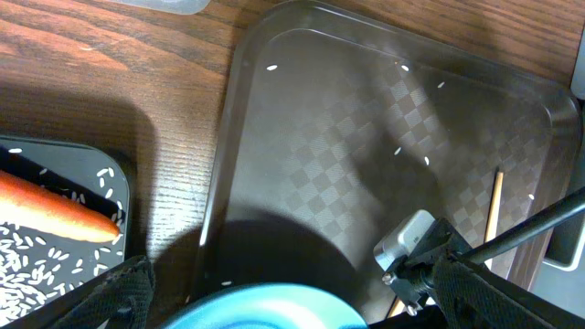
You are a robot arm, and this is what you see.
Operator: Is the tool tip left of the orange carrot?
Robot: no
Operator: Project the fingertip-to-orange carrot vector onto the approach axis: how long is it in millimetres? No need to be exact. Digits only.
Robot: 73
